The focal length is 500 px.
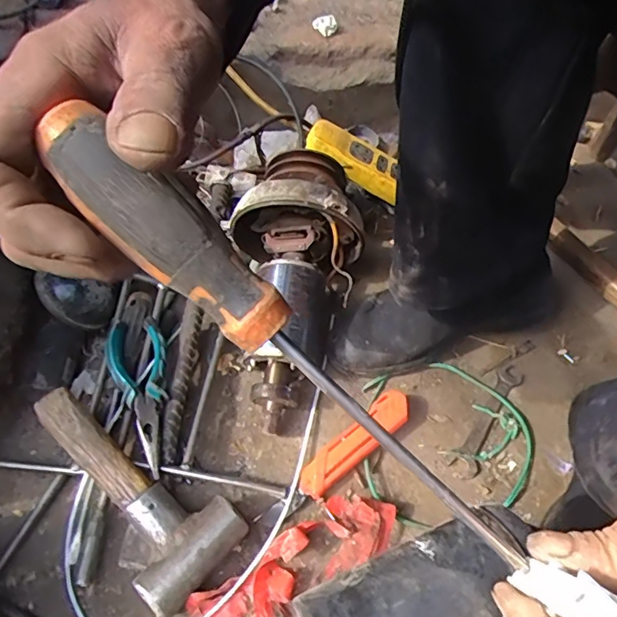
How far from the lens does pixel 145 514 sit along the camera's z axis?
0.40 metres

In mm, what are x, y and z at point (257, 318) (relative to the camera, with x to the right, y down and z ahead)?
(-18, 4, 174)

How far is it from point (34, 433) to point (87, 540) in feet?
0.45

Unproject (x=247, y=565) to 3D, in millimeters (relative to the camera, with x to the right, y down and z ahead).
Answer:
(-51, 216, 420)

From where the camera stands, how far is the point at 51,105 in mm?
163

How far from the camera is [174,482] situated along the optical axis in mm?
446

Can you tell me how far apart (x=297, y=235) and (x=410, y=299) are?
154 millimetres

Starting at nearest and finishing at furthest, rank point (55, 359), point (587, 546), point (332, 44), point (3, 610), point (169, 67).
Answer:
point (169, 67)
point (587, 546)
point (3, 610)
point (55, 359)
point (332, 44)

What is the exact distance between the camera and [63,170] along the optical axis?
0.538 feet

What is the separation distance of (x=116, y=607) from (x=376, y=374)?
1.024 ft

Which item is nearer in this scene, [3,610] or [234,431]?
[3,610]

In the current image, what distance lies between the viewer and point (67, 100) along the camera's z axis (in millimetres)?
166

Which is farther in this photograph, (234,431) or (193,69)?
(234,431)

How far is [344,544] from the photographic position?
0.44 metres

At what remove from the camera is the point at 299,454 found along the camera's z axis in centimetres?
47.9

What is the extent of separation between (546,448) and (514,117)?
0.33 metres

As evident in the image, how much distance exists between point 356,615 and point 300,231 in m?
0.39

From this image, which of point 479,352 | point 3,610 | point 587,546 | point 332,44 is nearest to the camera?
point 587,546

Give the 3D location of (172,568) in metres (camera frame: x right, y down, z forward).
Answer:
(-0.103, 0.197, 0.379)

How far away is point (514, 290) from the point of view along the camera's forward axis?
50.5cm

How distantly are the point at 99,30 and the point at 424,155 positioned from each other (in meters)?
0.23

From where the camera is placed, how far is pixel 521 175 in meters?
0.39

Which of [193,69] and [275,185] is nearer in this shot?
[193,69]
